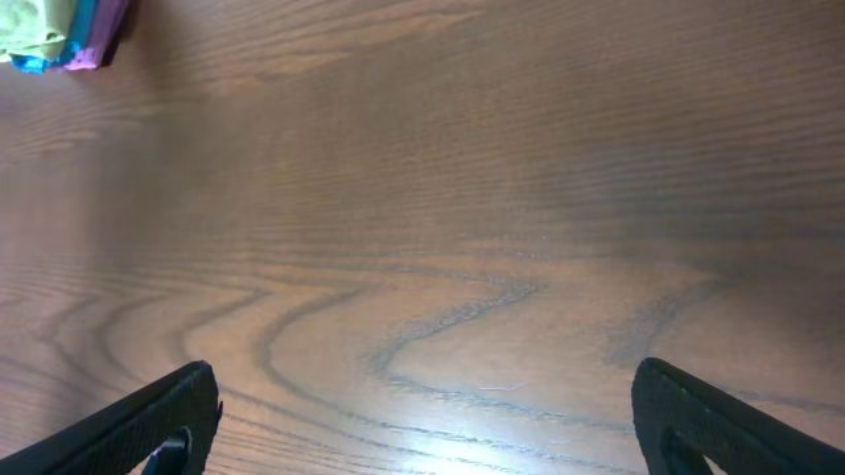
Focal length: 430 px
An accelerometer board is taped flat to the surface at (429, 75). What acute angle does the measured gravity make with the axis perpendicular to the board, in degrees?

0

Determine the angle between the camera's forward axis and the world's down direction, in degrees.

29

